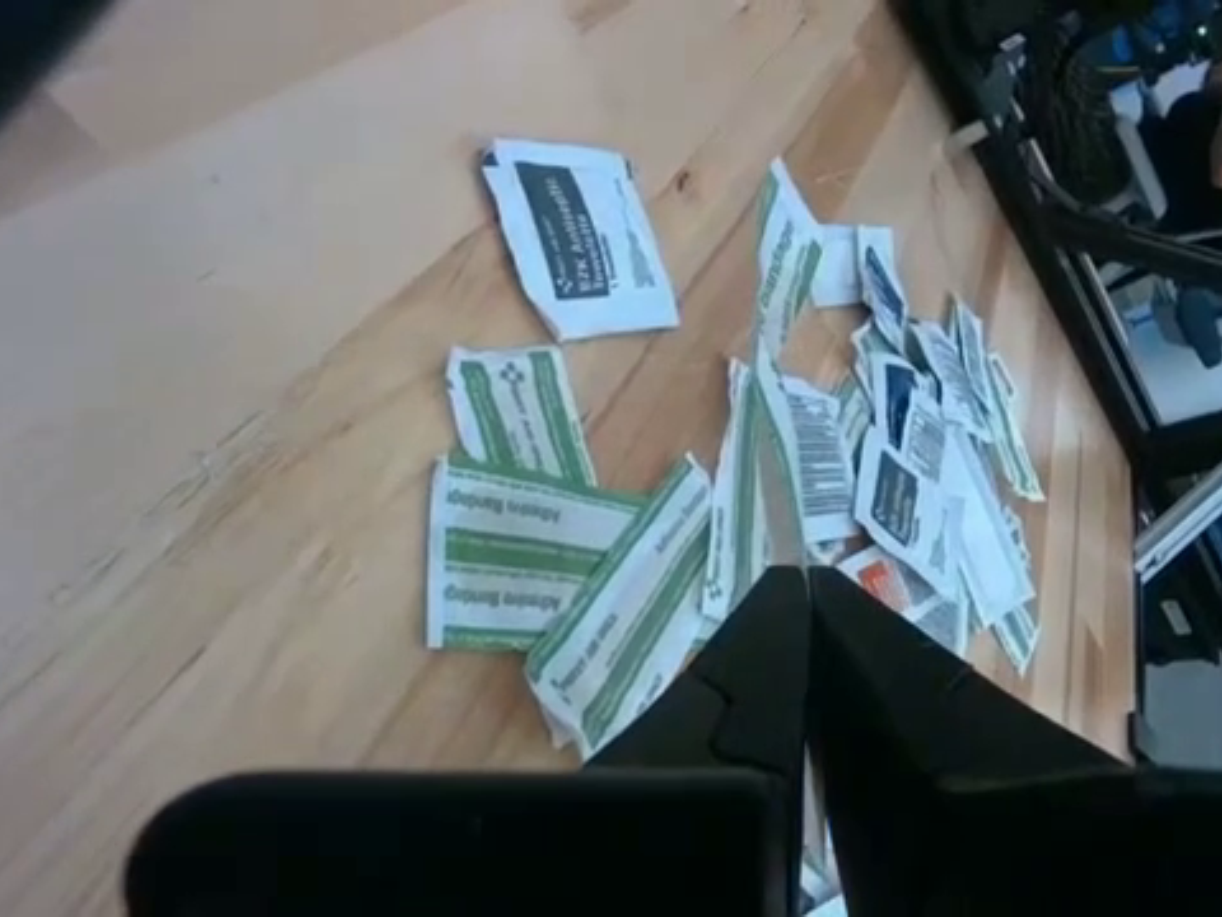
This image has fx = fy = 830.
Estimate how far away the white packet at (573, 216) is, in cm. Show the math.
Real size ~ 5.4 cm
Edges: (549, 144), (612, 333)
Apparent size = sqrt((612 - 549)**2 + (333 - 144)**2) = 199 px
Depth = focal length * real size / apparent size = 830 * 5.4 / 199 = 22.5 cm
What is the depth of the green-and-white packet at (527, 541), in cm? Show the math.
Real size ~ 3.9 cm
Edges: (505, 647), (541, 475)
Apparent size = sqrt((541 - 505)**2 + (647 - 475)**2) = 176 px
Depth = focal length * real size / apparent size = 830 * 3.9 / 176 = 18.4 cm
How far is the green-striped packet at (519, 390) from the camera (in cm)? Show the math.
Real size ~ 2.8 cm
Edges: (518, 350), (521, 467)
Apparent size = sqrt((521 - 518)**2 + (467 - 350)**2) = 117 px
Depth = focal length * real size / apparent size = 830 * 2.8 / 117 = 19.9 cm
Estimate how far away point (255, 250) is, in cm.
15.3
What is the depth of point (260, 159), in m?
0.16
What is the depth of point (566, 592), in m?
0.19
